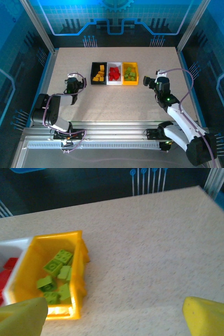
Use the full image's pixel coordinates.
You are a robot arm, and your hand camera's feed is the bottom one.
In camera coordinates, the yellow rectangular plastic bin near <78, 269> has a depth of 26.4 cm.
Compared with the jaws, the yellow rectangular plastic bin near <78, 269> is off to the left.
